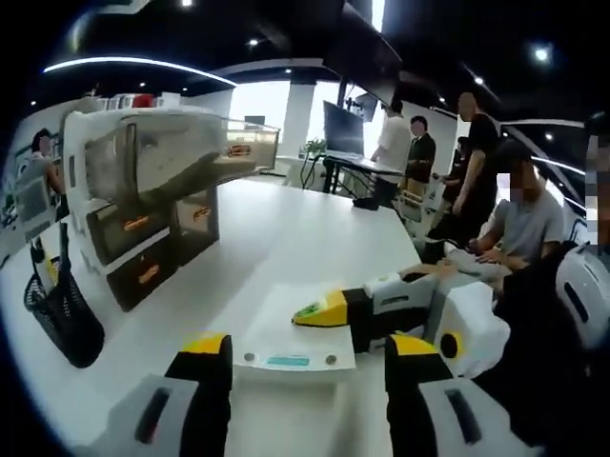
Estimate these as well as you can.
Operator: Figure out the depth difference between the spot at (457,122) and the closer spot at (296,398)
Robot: 284 cm, approximately.
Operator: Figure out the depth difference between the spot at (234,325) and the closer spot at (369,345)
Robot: 3 cm, approximately.
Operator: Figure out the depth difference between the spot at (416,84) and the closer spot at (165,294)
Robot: 242 cm, approximately.
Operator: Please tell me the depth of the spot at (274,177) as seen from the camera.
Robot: Around 459 cm.
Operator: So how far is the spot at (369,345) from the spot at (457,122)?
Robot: roughly 517 cm
